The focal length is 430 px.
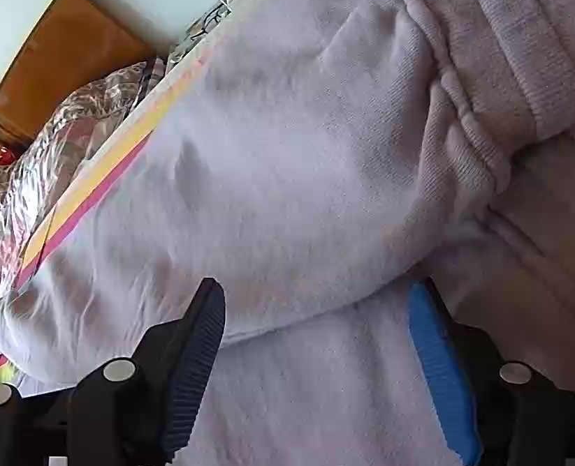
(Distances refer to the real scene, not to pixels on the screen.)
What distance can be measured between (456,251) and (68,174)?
1.390 metres

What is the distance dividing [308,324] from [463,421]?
4.13 inches

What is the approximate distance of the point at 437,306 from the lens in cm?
10.4

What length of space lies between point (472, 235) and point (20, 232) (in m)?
1.800

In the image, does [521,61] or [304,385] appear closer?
[521,61]

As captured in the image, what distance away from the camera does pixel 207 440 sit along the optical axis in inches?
7.23

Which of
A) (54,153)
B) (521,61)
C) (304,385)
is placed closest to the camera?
(521,61)

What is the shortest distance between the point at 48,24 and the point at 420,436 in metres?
1.800

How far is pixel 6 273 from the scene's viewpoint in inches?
59.83

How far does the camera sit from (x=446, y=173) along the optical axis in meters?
0.120

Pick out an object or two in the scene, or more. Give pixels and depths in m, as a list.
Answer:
- waistband [516,15]: 0.106 m

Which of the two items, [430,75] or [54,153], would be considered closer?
[430,75]

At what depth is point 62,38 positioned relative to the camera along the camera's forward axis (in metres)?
1.410

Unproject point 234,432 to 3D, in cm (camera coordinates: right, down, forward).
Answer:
(-2.4, 8.8, 17.5)

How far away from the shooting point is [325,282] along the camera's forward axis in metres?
0.153

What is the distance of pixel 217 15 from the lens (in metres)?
1.304

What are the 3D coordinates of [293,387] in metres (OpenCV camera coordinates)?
(0.002, 0.062, 0.165)

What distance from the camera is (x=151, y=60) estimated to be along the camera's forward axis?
151.6cm
